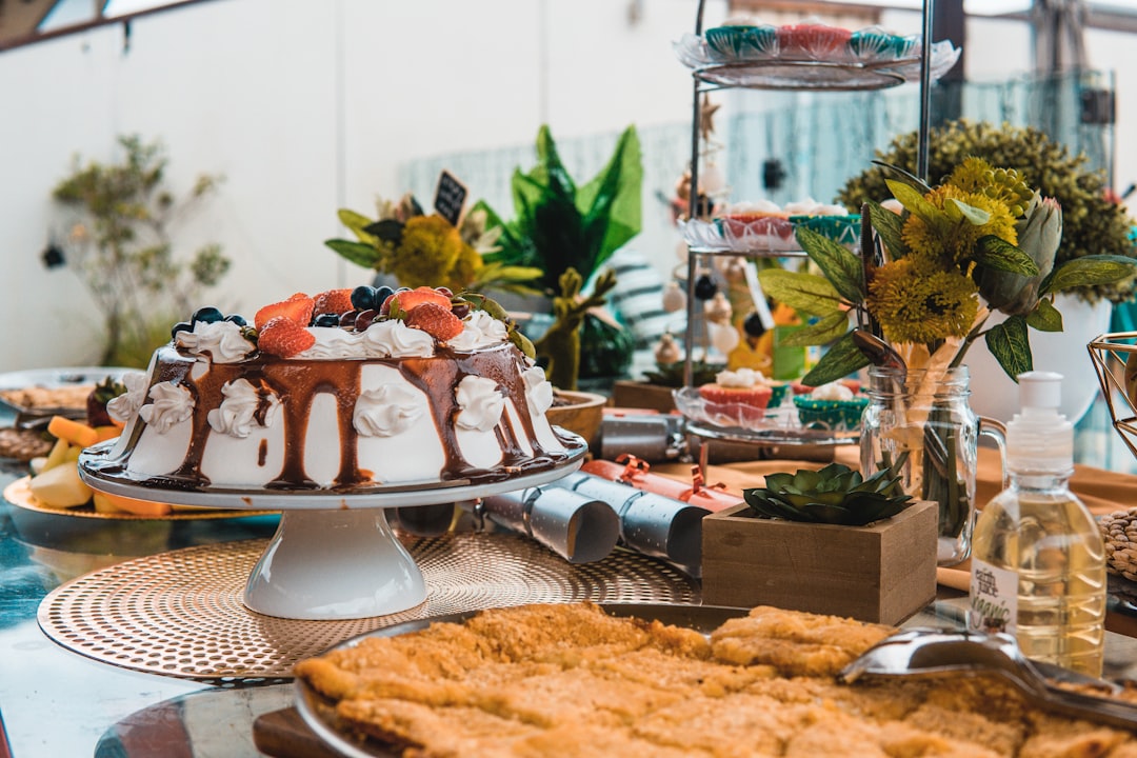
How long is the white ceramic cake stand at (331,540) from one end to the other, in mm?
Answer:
296 mm
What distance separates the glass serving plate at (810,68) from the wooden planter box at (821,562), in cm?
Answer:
61.4 cm
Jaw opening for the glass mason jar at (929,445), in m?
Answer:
0.088 m
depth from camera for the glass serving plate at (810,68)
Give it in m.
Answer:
1.504 m
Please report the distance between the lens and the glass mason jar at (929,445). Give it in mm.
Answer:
1140 mm
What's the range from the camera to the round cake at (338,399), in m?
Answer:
1.067 m
